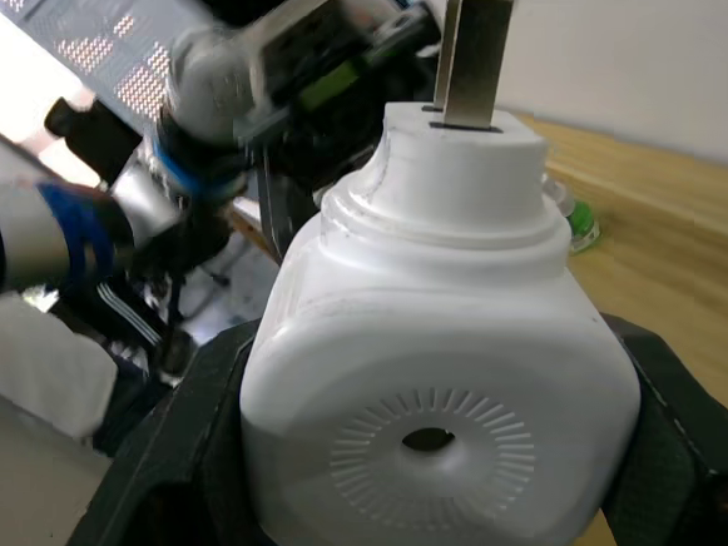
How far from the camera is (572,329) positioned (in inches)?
2.44

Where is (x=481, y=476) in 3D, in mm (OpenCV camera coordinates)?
(18, 31, 73)

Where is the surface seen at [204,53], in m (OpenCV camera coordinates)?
(-0.075, -0.104, 0.232)

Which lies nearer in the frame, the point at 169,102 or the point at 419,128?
the point at 419,128

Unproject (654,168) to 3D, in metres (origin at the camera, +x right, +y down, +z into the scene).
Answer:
(0.261, -0.094, 0.432)

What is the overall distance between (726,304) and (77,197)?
1.433ft

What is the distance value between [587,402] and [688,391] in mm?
16

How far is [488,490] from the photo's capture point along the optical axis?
0.241 feet

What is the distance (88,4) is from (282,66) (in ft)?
4.230

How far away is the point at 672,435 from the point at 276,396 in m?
0.051

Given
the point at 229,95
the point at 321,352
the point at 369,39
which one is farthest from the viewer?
the point at 229,95

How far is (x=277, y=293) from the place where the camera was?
77 mm

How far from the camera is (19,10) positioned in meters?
1.092

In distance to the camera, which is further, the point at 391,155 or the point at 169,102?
the point at 169,102

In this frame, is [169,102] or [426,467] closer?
[426,467]

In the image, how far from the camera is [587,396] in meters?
0.064

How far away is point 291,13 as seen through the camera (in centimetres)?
15.0

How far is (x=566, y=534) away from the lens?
0.076 meters

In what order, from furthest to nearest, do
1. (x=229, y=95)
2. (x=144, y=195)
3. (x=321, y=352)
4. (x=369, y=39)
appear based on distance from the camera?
(x=144, y=195)
(x=229, y=95)
(x=369, y=39)
(x=321, y=352)

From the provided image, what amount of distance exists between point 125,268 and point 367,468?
323 mm

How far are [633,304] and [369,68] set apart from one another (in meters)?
0.304

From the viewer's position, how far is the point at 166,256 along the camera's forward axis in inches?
13.52

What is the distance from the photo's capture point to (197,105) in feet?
0.841
